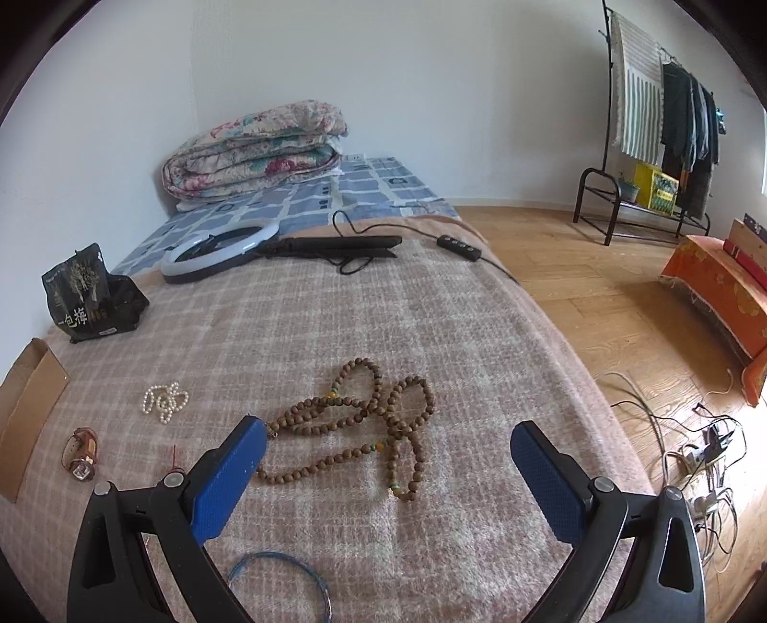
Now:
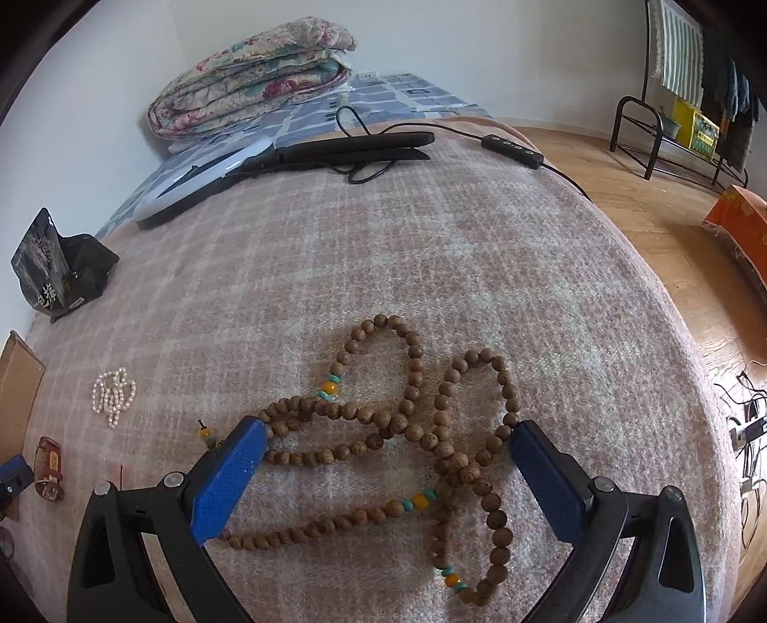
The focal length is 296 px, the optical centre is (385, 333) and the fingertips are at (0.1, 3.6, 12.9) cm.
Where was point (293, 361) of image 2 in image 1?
[309, 382]
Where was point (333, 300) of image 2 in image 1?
[332, 350]
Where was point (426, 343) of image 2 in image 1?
[385, 374]
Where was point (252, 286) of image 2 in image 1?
[278, 339]
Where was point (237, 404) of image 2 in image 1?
[273, 405]
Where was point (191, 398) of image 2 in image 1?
[238, 402]
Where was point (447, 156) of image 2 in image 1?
[410, 255]
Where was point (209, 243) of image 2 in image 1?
[240, 306]
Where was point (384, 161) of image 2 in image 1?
[365, 258]
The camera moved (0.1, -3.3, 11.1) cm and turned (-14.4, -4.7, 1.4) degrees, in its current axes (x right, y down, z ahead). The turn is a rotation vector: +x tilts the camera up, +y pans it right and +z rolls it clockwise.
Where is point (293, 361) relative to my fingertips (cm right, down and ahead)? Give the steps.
In image 1: (309, 382)
Lens distortion: small
With the camera's turn undone = (309, 382) rotated by (14.4, 4.7, -1.4) degrees = (335, 308)
Disparity in y = 308 − 361 = -53 px
Pixels from centre = 308 − 333 = -25 px
Depth = (focal length × move down − pixels from centre × move ahead) / disparity = (296 × (-3.3) − (-25) × 11.1) / (-53) = (-976.8 − (-277.5)) / (-53) = -699.3 / (-53) = 13.2 cm
Right of the camera ≈ -4.3 cm
Down from the camera ≈ 1.3 cm
From the fingertips = (right, down, depth) − fingertips = (-4.3, 1.3, 13.2) − (0.1, 3.6, 12.9) = (-4.4, -2.3, 0.3) cm
Between the fingers? no
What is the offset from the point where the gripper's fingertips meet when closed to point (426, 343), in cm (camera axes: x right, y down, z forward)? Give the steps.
In image 1: (385, 374)
Lens distortion: small
With the camera's turn undone = (385, 374) rotated by (14.4, 4.7, -1.4) degrees = (410, 299)
Disparity in y = 299 − 343 = -44 px
Pixels from centre = 299 − 333 = -34 px
Depth = (focal length × move down − pixels from centre × move ahead) / disparity = (296 × (-3.3) − (-34) × 11.1) / (-44) = (-976.8 − (-377.4)) / (-44) = -599.4 / (-44) = 13.6 cm
Right of the camera = (x − centre x) × depth / focal length = (426 − 385) × 13.6 / 296 = 1.9 cm
Down from the camera = (y − centre y) × depth / focal length = (343 − 333) × 13.6 / 296 = 0.5 cm
From the fingertips = (right, down, depth) − fingertips = (1.9, 0.5, 13.6) − (0.1, 3.6, 12.9) = (1.8, -3.1, 0.7) cm
Between the fingers? no
